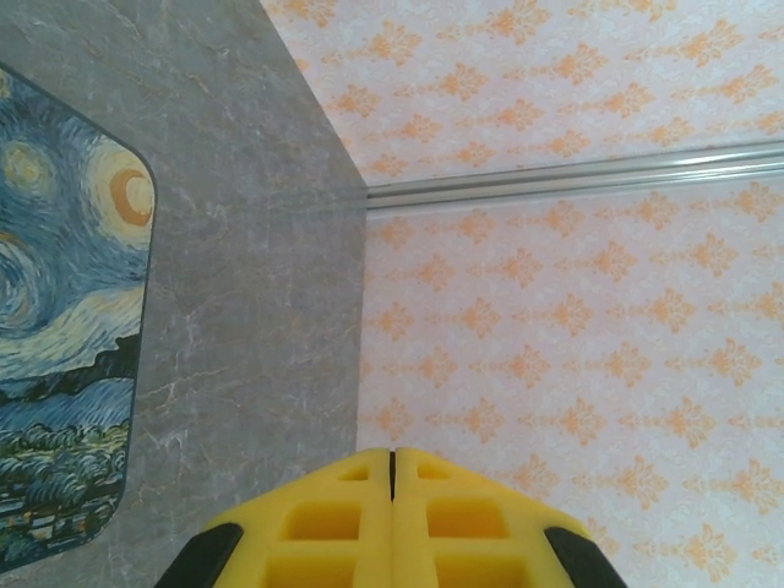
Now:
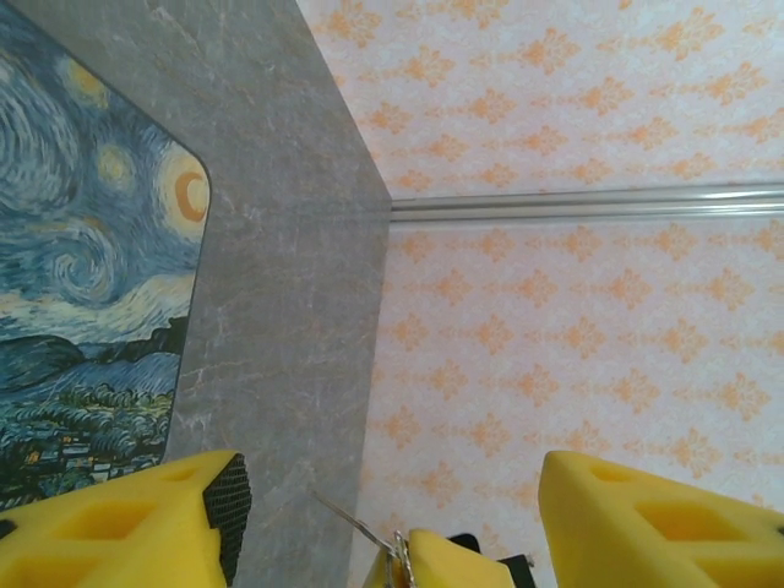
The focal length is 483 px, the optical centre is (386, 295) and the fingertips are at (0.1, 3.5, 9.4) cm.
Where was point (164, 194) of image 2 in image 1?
[97, 196]
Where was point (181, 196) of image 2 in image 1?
[119, 198]
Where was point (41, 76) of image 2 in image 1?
out of view
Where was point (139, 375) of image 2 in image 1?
[83, 408]
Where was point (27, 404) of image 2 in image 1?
out of view
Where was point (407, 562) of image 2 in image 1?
out of view
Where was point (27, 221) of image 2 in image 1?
out of view
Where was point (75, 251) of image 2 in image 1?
out of view
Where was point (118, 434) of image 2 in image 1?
[61, 479]
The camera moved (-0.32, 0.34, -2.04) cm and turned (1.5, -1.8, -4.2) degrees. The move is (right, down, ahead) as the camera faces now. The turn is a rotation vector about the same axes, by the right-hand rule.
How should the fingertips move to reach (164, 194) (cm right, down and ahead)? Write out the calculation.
Match in image 1: (97, 196)
Lens distortion: small
Corrected for the turn = (97, 196) rotated by (-1.5, 1.8, 4.2) degrees = (126, 191)
Disparity in x = 126 − 164 = -38 px
Pixels from centre = 126 − 386 = -260 px
Depth = (focal length × move right − pixels from centre × move ahead) / disparity = (483 × (-0.32) − (-260) × (-2.04)) / (-38) = (-154.56 − 530.4) / (-38) = -684.96 / (-38) = 18.0 cm
Right of the camera = (x − centre x) × depth / focal length = (164 − 386) × 18.0 / 483 = -8.3 cm
Down from the camera = (y − centre y) × depth / focal length = (194 − 295) × 18.0 / 483 = -3.8 cm
From the fingertips = (right, down, depth) − fingertips = (-8.3, -3.8, 18.0) − (0.1, 3.5, 9.4) = (-8.4, -7.3, 8.6) cm
Would the fingertips close on that exact spot? no
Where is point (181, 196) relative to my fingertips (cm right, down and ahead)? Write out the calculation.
Match in image 1: (119, 198)
Lens distortion: small
Corrected for the turn = (119, 198) rotated by (-1.5, 1.8, 4.2) degrees = (147, 194)
Disparity in x = 147 − 181 = -34 px
Pixels from centre = 147 − 386 = -239 px
Depth = (focal length × move right − pixels from centre × move ahead) / disparity = (483 × (-0.32) − (-239) × (-2.04)) / (-34) = (-154.56 − 487.56) / (-34) = -642.12 / (-34) = 18.9 cm
Right of the camera = (x − centre x) × depth / focal length = (181 − 386) × 18.9 / 483 = -8.0 cm
Down from the camera = (y − centre y) × depth / focal length = (196 − 295) × 18.9 / 483 = -3.9 cm
From the fingertips = (right, down, depth) − fingertips = (-8.0, -3.9, 18.9) − (0.1, 3.5, 9.4) = (-8.1, -7.4, 9.5) cm
Would the fingertips close on that exact spot? no
